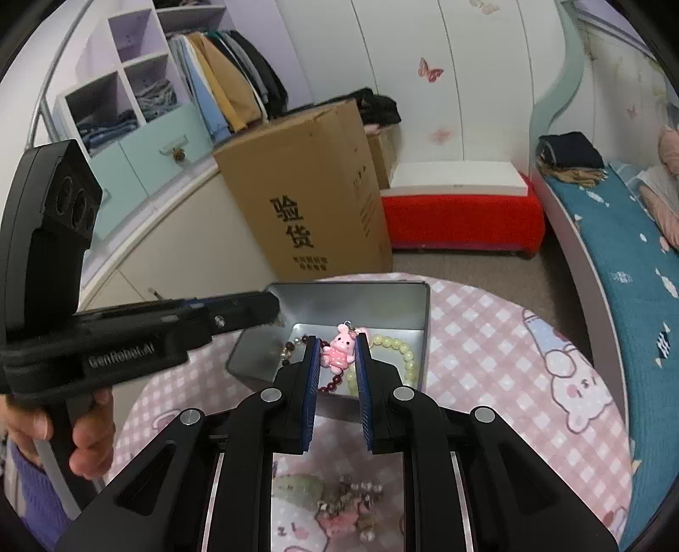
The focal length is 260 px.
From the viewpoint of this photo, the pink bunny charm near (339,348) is 128 mm away.
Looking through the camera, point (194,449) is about 54 mm away.
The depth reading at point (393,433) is 67 mm.
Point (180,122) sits 731 mm from the camera.
